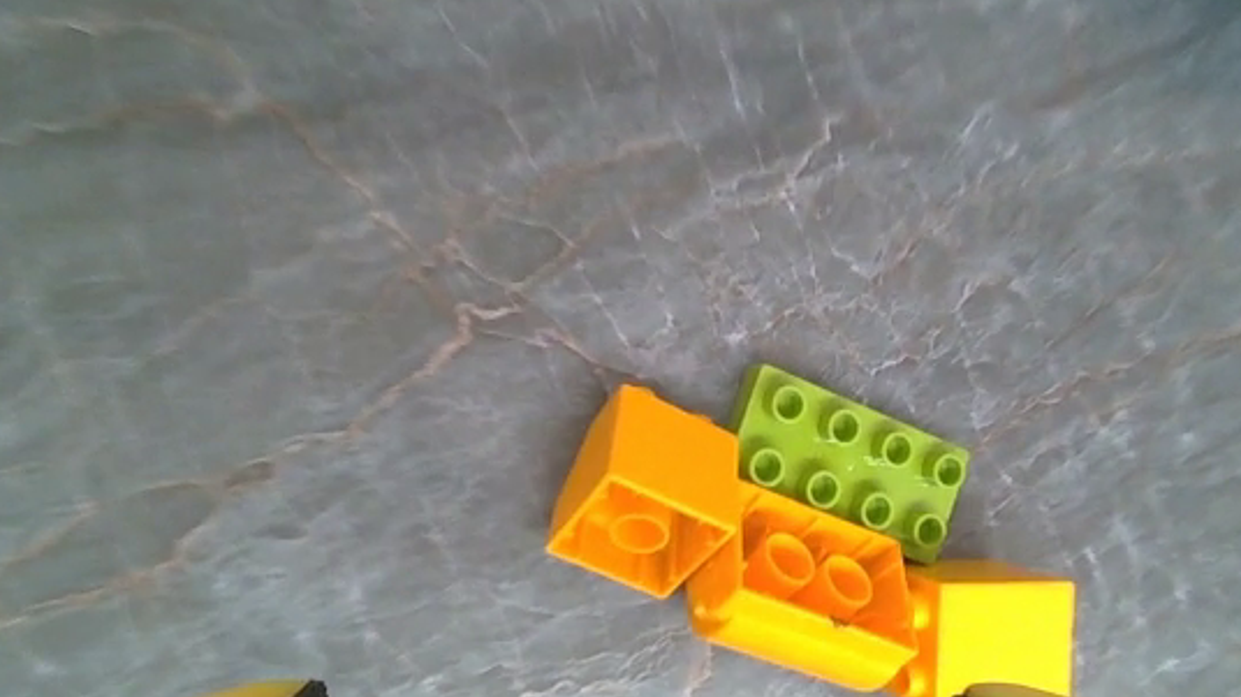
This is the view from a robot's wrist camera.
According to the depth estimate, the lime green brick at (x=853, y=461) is 226 millimeters from the camera.
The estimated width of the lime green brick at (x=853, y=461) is 29 millimeters.
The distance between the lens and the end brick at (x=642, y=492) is 189 millimeters.
